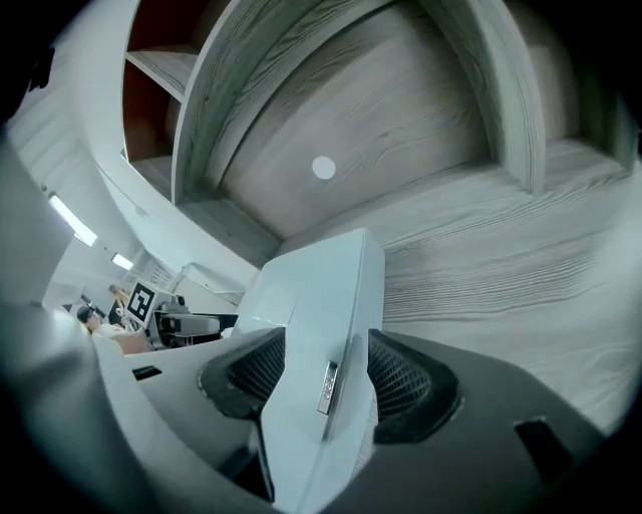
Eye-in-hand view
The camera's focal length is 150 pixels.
**Question:** the depth at point 310,175?
[a] 0.31 m
[b] 0.67 m
**Answer:** [a]

**Question:** Is point 267,246 nearer to the point the photo was taken from than point 404,355?
[a] No
[b] Yes
**Answer:** [a]

**Question:** closest to cam between point 348,161 and point 309,364?
[a] point 309,364
[b] point 348,161
**Answer:** [a]

**Question:** Camera distance of point 408,152?
[a] 0.07 m
[b] 0.21 m
[c] 0.37 m
[d] 0.12 m
**Answer:** [b]

**Question:** So how far away from us is point 360,299 in this picture?
[a] 0.22 m
[b] 0.13 m
**Answer:** [b]

**Question:** Using depth, how far is point 404,355 from point 360,299?
[a] 0.07 m
[b] 0.01 m
[c] 0.02 m
[d] 0.04 m
**Answer:** [a]

**Question:** I want to know how far point 408,152 is from point 309,364.
[a] 0.53 m
[b] 0.21 m
[c] 0.33 m
**Answer:** [c]

